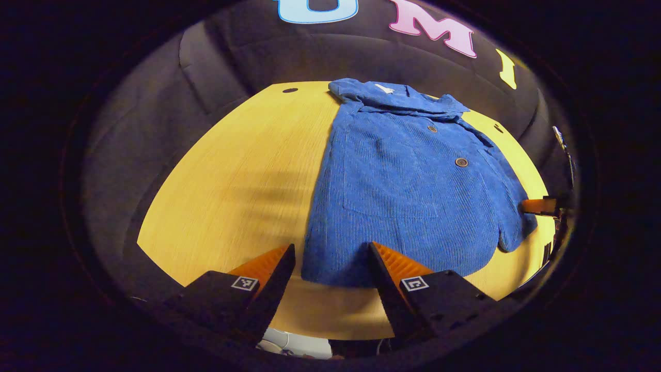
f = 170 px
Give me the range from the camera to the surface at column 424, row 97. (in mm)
402 mm.
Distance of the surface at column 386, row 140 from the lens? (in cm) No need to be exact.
It's about 24 cm away.
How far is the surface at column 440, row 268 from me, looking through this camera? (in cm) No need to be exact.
That's 12 cm.
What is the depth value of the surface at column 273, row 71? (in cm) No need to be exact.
47 cm or so.
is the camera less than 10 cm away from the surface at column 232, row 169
no
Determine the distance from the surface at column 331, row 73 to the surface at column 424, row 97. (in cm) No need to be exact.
My estimate is 35 cm.
